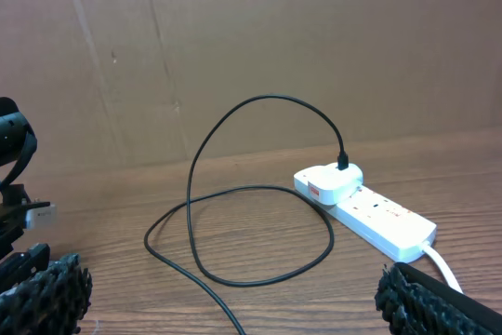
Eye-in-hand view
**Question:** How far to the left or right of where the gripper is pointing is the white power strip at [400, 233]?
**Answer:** Right 6.7 in

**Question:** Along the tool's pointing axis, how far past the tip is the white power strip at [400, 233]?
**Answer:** 7.6 in

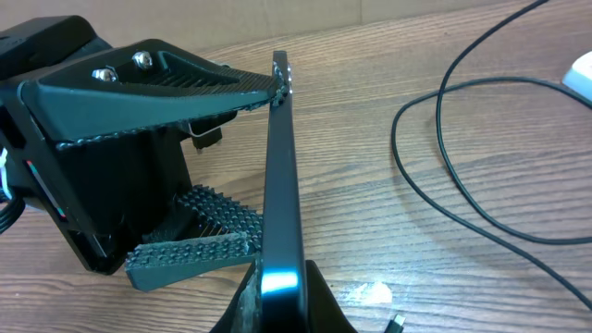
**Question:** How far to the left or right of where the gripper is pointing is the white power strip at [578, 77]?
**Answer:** Right 12.2 in

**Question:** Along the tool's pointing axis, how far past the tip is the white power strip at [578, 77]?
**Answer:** 10.5 in

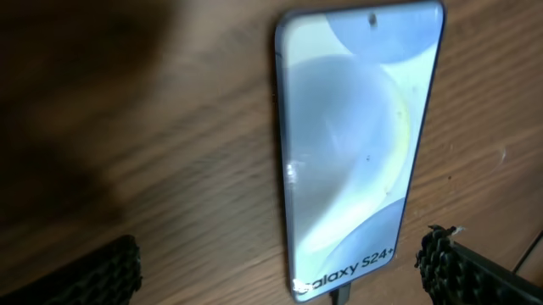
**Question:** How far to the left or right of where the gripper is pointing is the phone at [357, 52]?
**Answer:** Right 1.3 in

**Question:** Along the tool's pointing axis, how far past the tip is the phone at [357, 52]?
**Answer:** 1.5 in

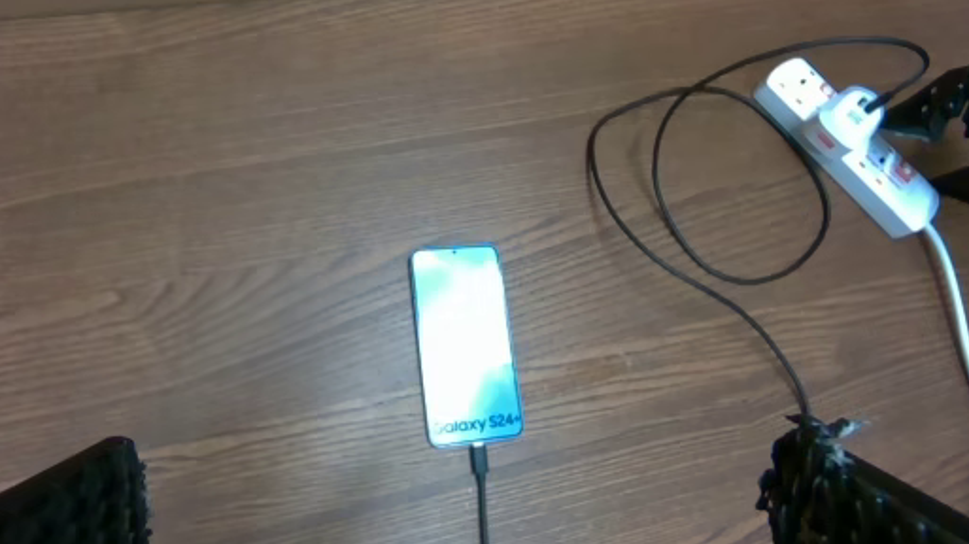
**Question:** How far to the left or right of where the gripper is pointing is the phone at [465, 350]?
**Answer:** Right 0.8 in

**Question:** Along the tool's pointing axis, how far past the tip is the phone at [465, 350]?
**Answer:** 13.3 in

